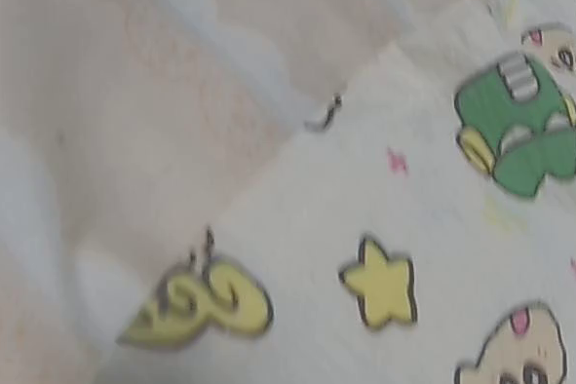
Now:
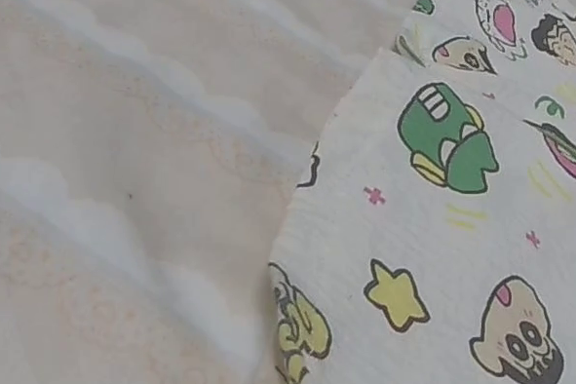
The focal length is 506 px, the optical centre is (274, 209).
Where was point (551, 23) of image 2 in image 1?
out of view
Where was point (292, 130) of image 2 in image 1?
[320, 91]
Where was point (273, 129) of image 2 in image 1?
[296, 85]
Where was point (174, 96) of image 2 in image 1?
[172, 10]
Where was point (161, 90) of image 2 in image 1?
out of view
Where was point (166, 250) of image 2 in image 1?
[85, 236]
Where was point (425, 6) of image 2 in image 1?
out of view
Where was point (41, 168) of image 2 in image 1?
out of view
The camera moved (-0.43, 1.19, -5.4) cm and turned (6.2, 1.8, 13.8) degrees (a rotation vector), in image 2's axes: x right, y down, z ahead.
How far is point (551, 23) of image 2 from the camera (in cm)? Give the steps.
In image 1: out of view, so can't triangulate
Depth ≈ 33.6 cm
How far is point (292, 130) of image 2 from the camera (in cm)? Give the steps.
In image 1: (320, 91)
Lens distortion: small
With the camera's turn undone = (320, 91) rotated by (-6.2, -1.8, -13.8) degrees = (281, 142)
Disparity in y = 142 − 130 = 12 px
Pixels from centre = 142 − 209 = -67 px
Depth = (focal length × move down − pixels from centre × move ahead) ÷ disparity = (506 × 1.19 − (-67) × (-5.4)) ÷ 12 = (602.14 − 361.8) ÷ 12 = 240.34 ÷ 12 = 20.0 cm
